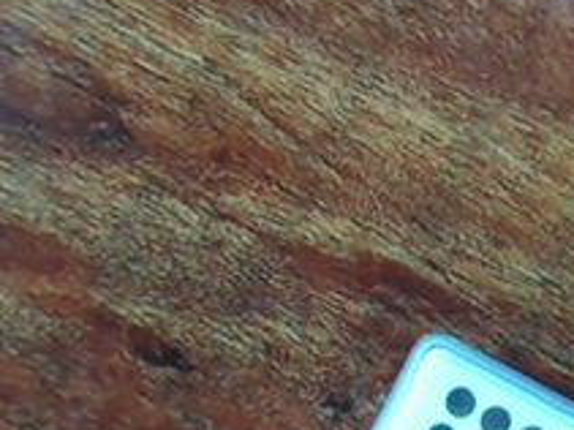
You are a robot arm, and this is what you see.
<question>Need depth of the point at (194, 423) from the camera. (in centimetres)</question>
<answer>38 centimetres from the camera.</answer>
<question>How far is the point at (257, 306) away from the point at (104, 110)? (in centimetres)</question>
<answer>Approximately 8 centimetres.</answer>
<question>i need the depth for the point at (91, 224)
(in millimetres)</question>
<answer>About 388 millimetres from the camera.</answer>
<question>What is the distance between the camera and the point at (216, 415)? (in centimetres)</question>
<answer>Approximately 38 centimetres.</answer>
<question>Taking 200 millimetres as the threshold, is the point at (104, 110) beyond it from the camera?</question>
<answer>yes</answer>
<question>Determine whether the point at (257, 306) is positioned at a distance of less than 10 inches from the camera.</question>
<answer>no</answer>
